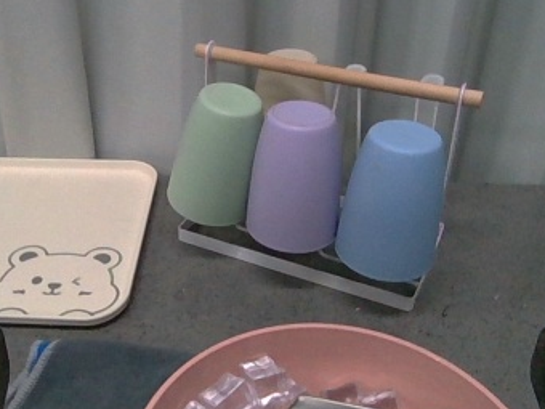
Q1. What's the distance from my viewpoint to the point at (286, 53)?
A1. Somewhere near 0.628 m.

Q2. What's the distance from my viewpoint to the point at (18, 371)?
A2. Somewhere near 0.464 m.

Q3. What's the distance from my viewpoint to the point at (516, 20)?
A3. Somewhere near 0.699 m.

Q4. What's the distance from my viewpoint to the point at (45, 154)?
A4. Somewhere near 0.716 m.

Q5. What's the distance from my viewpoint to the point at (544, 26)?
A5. Somewhere near 0.687 m.

